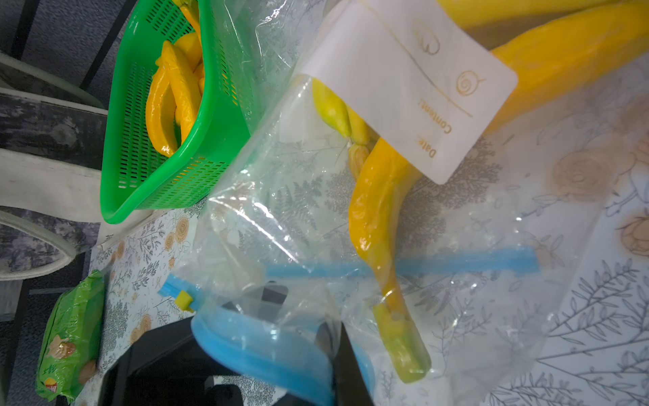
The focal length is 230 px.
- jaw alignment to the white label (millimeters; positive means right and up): [+40, +87]
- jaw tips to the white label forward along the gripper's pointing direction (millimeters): 41
